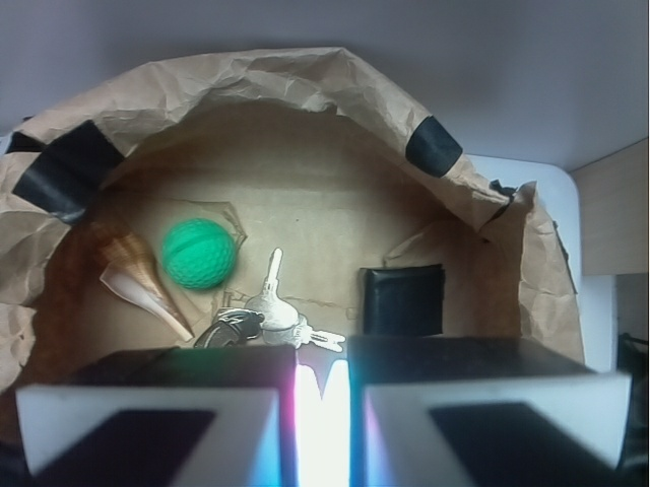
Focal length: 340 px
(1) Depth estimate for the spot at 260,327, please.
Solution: 21.0 cm
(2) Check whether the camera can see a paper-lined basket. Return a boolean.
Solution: True
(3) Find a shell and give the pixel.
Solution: 142,284
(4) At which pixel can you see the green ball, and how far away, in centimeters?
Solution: 200,254, 18.0 cm
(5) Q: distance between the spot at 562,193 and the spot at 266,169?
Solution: 20.4 cm
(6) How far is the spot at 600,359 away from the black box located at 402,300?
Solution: 16.8 cm
